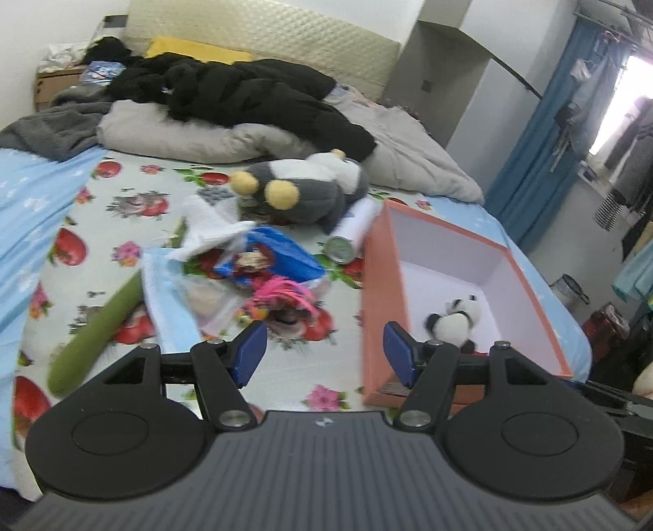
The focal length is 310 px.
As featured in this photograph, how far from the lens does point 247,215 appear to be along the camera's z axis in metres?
0.569

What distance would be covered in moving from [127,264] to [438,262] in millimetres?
578

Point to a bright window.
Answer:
(620, 106)

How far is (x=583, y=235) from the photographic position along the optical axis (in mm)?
1709

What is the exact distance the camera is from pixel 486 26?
129.9 cm

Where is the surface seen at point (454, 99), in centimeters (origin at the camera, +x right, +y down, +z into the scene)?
(92.1, -112.5, 185.0)

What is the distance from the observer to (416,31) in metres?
1.671

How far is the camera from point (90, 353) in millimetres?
253

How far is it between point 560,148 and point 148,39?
2.721 metres

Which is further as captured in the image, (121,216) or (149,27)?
(149,27)

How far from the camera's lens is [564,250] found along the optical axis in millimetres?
1882

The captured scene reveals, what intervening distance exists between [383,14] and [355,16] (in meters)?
0.213

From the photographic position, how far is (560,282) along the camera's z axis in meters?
1.745

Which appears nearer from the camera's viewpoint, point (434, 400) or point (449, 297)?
point (434, 400)

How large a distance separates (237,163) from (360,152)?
0.306 metres

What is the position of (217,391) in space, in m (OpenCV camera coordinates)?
(-0.028, 0.035, 0.069)

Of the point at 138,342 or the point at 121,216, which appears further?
the point at 121,216

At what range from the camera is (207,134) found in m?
0.668
